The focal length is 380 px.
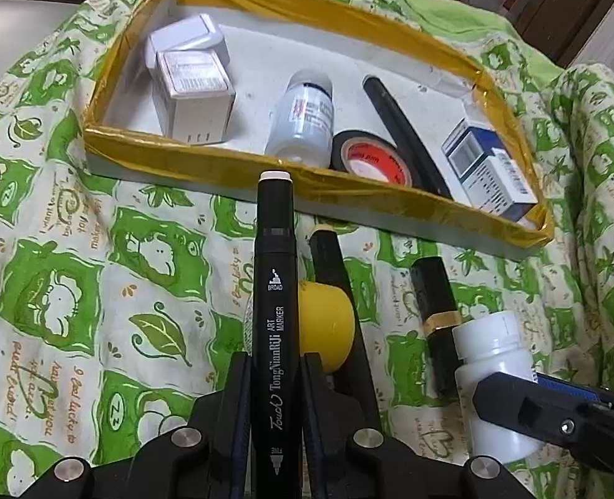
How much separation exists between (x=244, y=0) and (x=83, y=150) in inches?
7.44

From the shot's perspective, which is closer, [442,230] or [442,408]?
[442,408]

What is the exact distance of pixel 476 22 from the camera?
16.93 inches

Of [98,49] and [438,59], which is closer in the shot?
[98,49]

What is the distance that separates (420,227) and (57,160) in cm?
19.5

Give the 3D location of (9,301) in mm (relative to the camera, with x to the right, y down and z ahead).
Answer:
(-114, 20, 114)

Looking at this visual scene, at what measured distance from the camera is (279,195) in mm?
141

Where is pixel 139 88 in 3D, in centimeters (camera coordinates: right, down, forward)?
(-10.0, -9.9, 20.3)

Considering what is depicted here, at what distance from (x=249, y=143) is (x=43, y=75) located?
0.454 feet

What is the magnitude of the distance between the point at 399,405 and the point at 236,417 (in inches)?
4.47

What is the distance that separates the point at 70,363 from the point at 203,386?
0.054 meters

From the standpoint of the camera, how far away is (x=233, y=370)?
104mm

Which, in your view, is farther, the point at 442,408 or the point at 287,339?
the point at 442,408

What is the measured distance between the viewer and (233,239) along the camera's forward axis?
18.3 cm

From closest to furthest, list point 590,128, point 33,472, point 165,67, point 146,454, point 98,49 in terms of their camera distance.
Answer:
point 146,454
point 33,472
point 165,67
point 98,49
point 590,128

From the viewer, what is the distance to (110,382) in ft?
0.407

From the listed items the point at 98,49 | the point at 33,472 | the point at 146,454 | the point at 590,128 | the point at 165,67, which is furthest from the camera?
the point at 590,128

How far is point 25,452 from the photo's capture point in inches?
3.68

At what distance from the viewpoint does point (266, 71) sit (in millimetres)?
260

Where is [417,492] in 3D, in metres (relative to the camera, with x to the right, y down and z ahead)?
(0.023, 0.047, 0.061)

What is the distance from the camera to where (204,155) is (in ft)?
0.524

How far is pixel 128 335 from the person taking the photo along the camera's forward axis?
0.134m

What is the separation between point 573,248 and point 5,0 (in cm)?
195.9
